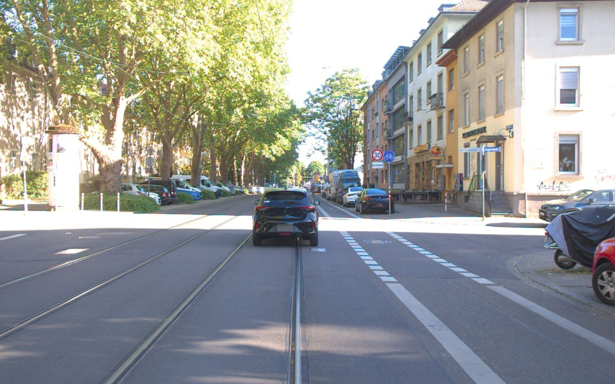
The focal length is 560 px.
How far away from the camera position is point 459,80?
34.5 meters

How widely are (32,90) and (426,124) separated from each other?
110ft

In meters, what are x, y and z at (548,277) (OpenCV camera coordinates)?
(4.34, 1.46, 9.99)

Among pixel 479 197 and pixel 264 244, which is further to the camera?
pixel 479 197

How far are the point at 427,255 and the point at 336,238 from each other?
13.7 ft

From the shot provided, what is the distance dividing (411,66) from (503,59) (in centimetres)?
2739

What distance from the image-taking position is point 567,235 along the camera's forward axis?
10.4 m

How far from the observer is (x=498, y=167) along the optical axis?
28.2 metres

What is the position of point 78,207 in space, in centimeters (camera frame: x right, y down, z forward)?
(-1178, 77, 2880)

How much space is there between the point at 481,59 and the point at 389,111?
33.1 meters

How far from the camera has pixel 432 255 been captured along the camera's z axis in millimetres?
13005

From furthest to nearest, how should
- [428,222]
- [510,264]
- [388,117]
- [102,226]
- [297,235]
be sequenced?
1. [388,117]
2. [428,222]
3. [102,226]
4. [297,235]
5. [510,264]

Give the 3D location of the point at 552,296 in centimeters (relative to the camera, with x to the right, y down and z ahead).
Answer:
(365, 148, 828)

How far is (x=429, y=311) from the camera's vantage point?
23.0 ft

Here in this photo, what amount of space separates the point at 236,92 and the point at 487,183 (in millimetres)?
18785

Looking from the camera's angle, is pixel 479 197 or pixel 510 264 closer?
pixel 510 264

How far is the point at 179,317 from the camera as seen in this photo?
671 centimetres

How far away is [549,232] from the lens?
34.7 ft

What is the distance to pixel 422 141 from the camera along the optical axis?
48625 mm

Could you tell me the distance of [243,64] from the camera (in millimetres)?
33505

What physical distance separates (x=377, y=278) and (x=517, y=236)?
10329mm

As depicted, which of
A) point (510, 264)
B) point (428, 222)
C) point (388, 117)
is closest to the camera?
point (510, 264)
